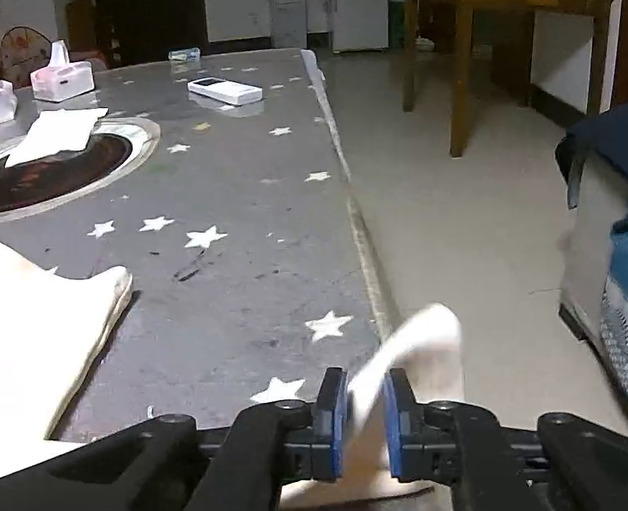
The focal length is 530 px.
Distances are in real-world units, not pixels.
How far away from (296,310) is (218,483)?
0.232 metres

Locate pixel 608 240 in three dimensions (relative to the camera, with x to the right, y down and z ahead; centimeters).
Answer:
(60.2, -3.0, 96.0)

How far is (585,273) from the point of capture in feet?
3.584

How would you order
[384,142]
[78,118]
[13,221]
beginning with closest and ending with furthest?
1. [13,221]
2. [78,118]
3. [384,142]

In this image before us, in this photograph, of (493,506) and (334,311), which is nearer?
(493,506)

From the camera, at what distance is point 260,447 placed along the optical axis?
82 millimetres

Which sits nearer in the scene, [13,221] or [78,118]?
[13,221]

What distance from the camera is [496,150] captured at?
90.97 inches

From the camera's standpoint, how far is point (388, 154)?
231.2cm

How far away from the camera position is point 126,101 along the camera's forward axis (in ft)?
2.551

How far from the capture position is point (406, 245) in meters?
1.648

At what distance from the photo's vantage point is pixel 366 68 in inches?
152.83

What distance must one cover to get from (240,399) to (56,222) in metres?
0.277

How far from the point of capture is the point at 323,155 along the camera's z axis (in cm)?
50.6

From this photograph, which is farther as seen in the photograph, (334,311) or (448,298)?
(448,298)

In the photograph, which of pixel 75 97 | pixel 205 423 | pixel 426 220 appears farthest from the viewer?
pixel 426 220

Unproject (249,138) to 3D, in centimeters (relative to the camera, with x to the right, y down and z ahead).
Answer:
(-7.2, -12.8, 56.5)

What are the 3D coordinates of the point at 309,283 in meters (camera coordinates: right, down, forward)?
(-0.003, 0.017, 0.322)

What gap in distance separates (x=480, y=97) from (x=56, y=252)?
3089 mm

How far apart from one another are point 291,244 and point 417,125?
2.441 m

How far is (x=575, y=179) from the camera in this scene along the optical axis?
3.645ft

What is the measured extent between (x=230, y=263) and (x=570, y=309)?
1.105m

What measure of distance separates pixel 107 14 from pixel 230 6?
3.863 ft
